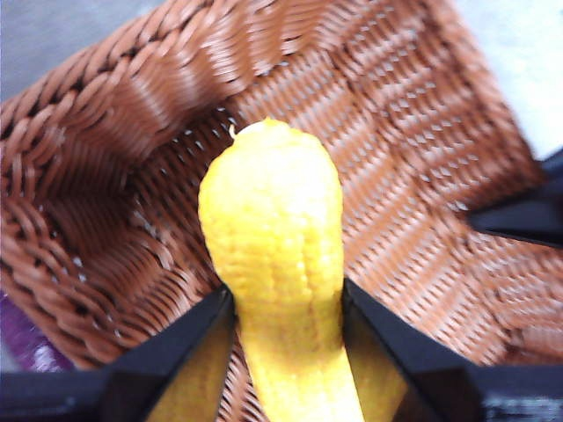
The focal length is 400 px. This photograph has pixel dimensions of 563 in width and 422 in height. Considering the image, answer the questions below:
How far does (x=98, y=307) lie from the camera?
179 millimetres

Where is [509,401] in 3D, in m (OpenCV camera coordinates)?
(0.045, 0.039, 0.082)

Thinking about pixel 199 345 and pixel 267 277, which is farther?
pixel 267 277

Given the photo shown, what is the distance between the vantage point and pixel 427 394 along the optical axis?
101 millimetres

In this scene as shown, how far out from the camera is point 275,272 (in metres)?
0.16

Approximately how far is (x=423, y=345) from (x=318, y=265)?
53mm

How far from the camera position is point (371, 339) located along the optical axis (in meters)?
0.13

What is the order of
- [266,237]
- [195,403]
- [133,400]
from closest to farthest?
[133,400] < [195,403] < [266,237]

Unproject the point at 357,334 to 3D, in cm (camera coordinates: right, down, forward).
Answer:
(2.6, 4.6, 15.0)

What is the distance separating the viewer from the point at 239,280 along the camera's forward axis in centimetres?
16.3

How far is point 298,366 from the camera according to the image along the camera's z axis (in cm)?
17.2

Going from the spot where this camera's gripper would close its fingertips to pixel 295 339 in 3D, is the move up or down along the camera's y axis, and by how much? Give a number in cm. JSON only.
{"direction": "down", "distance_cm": 2.7}

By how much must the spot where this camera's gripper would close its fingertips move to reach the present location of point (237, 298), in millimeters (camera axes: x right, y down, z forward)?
(-21, 10, 37)

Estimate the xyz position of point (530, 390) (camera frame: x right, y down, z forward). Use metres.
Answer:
(0.046, 0.034, 0.076)

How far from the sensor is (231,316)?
171 mm

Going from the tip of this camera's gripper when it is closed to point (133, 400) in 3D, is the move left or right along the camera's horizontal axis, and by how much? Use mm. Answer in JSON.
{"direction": "left", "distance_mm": 36}

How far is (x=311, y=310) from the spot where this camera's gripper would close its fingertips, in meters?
0.03

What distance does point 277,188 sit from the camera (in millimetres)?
150

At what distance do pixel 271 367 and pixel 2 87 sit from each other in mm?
221

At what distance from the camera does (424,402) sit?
0.10 meters

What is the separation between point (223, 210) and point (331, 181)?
45 millimetres

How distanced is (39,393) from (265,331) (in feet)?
0.34

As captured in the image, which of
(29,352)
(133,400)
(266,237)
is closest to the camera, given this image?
(133,400)

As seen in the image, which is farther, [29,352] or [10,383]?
[29,352]

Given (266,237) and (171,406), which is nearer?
(171,406)

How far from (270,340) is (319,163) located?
0.08m

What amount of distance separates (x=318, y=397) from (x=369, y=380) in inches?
1.94
